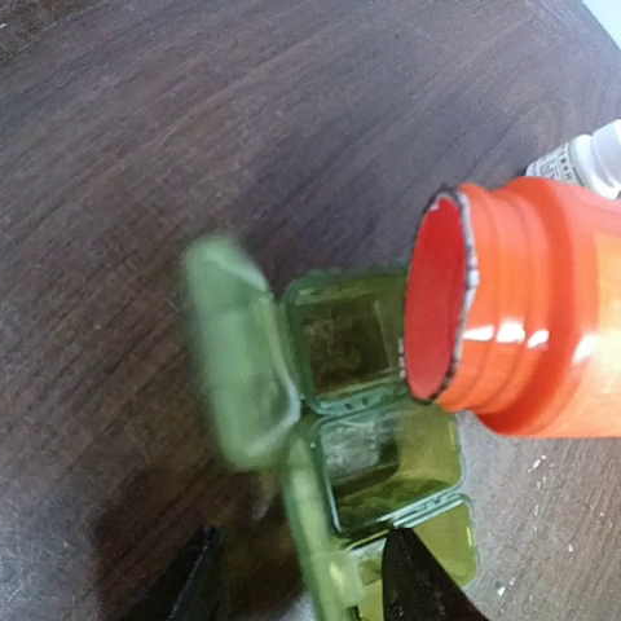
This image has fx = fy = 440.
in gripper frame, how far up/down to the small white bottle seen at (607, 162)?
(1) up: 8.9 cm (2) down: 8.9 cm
1
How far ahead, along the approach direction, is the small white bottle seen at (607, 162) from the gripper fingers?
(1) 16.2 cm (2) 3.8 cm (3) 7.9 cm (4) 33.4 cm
3
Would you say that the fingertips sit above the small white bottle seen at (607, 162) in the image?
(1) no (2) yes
1
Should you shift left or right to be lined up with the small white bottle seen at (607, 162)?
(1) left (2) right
2
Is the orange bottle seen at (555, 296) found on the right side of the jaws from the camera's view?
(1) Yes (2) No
1
